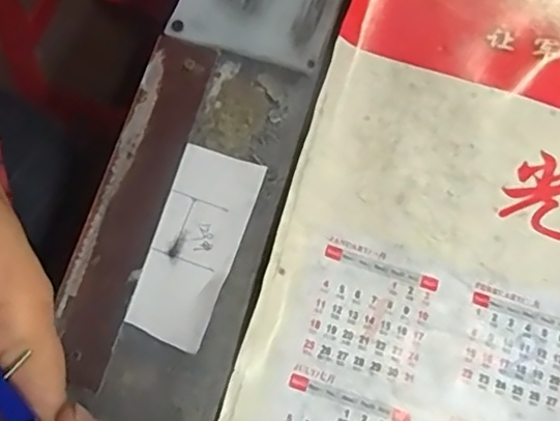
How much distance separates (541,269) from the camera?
36.5 centimetres

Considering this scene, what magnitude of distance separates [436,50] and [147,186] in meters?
0.20

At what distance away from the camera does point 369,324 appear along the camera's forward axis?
34.4 centimetres

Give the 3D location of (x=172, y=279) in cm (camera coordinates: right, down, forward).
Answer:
(-5.8, 3.6, 33.9)

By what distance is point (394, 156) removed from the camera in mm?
377

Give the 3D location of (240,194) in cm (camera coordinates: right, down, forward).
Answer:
(-2.3, -0.9, 35.7)

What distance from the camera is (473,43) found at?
0.41 m

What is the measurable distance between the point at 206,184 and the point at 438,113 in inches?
5.73

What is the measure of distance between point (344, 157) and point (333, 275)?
0.07m

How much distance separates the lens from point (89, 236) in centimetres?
33.9

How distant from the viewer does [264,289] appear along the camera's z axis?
13.39 inches

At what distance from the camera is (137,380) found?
32.1 centimetres

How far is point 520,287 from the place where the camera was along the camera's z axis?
36.1 cm

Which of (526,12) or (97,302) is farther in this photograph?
(526,12)

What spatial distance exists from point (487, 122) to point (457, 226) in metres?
0.07

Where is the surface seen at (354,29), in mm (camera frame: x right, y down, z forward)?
(45, -112, 398)

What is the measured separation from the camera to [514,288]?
360mm

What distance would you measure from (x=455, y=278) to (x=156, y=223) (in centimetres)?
16.5

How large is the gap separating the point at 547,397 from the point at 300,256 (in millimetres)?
144
